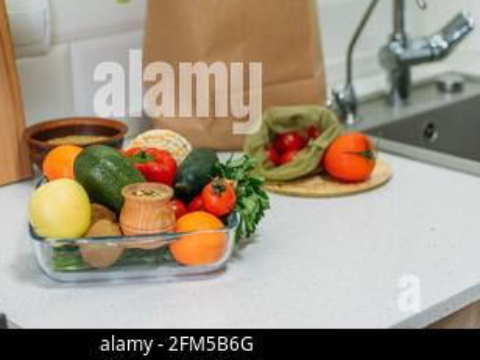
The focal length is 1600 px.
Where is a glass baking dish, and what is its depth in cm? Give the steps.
Pixel: (134, 254)
Edge pixels: (36, 261), (234, 247)
Apparent span = √((234 − 36)² + (261 − 247)²) = 198 px
Actual span ≈ 24.6 cm
Distance = focal length × actual span / apparent span = 1600 × 24.6 / 198 = 198.8 cm
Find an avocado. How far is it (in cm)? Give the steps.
Pixel: (105, 175)
Edge pixels: (81, 153), (123, 197)
Apparent span = √((123 − 81)² + (197 − 153)²) = 61 px
Actual span ≈ 7.8 cm
Distance = focal length × actual span / apparent span = 1600 × 7.8 / 61 = 204.6 cm
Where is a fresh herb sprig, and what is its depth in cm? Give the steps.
Pixel: (245, 194)
Edge pixels: (237, 159), (254, 232)
Apparent span = √((254 − 237)² + (232 − 159)²) = 75 px
Actual span ≈ 9.7 cm
Distance = focal length × actual span / apparent span = 1600 × 9.7 / 75 = 206.9 cm
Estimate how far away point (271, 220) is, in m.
2.18
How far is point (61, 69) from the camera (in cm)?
244.9
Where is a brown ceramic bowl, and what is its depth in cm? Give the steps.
Pixel: (72, 130)
Edge pixels: (25, 141), (127, 128)
Apparent span = √((127 − 25)² + (141 − 128)²) = 103 px
Actual span ≈ 15.0 cm
Distance = focal length × actual span / apparent span = 1600 × 15.0 / 103 = 233.0 cm
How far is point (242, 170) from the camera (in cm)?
207.0
